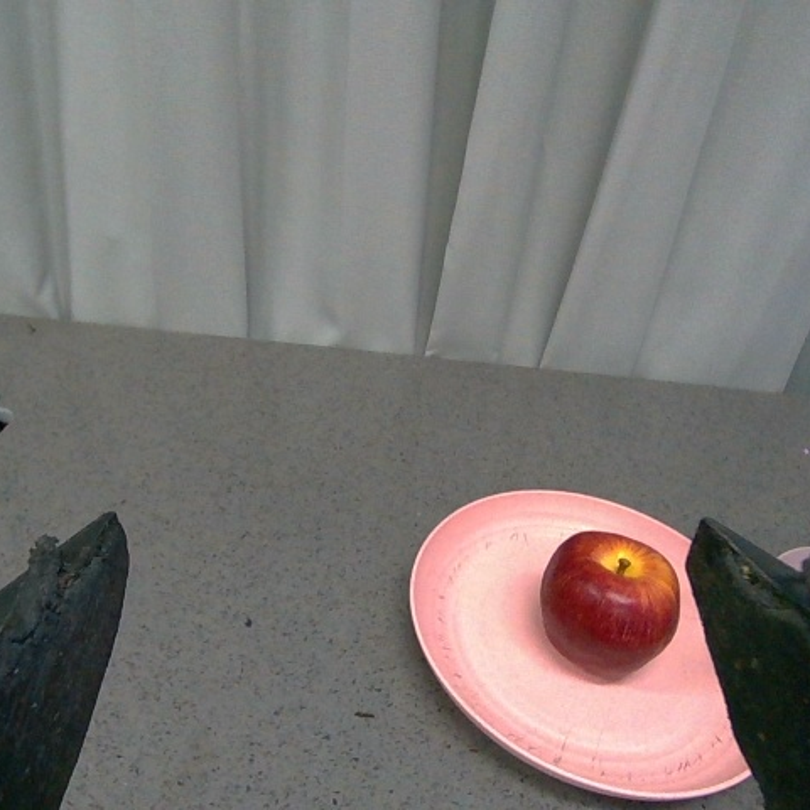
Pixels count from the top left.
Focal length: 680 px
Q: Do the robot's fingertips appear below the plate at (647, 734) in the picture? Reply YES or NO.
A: NO.
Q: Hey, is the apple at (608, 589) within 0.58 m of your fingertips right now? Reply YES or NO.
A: YES
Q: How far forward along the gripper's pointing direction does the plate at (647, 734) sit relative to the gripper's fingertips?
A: That'd be 15.9 cm.
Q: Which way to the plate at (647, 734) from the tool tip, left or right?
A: Right, judging by the image.
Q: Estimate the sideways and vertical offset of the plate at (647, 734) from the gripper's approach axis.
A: You'd move 16.5 cm to the right and 28.1 cm down.
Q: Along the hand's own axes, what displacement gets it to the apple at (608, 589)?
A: In the gripper's frame, the offset from the fingertips to the apple at (608, 589) is 14.1 cm to the right, 20.6 cm down and 19.8 cm forward.
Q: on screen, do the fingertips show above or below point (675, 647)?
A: In the picture, the fingertips are above point (675, 647).
